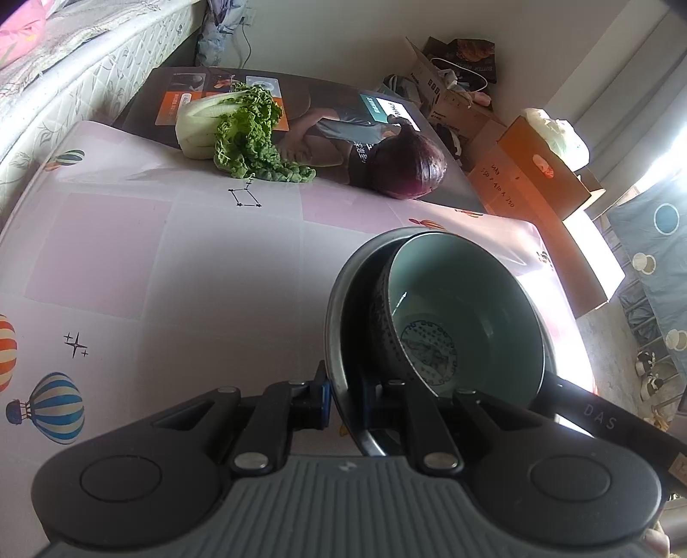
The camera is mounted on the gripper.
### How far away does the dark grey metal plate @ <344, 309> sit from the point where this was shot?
approx. 0.144 m

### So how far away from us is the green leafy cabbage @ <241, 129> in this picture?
approx. 0.275 m

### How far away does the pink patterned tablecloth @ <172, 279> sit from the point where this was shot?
approx. 0.189 m

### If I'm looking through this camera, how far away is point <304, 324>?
approx. 0.208 m

